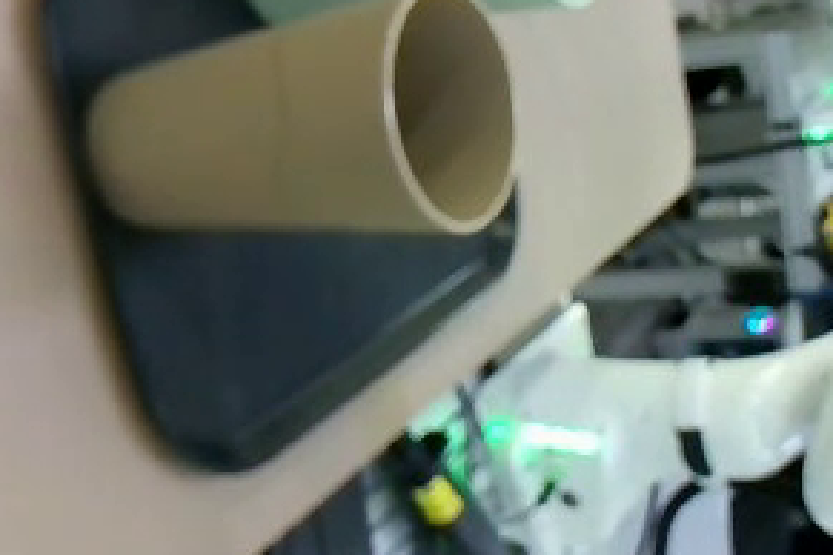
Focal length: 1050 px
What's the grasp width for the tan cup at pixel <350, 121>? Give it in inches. 2.8 inches
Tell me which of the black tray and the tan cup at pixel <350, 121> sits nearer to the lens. The tan cup
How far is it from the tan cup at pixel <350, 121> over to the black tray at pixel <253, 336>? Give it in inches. 7.7 inches
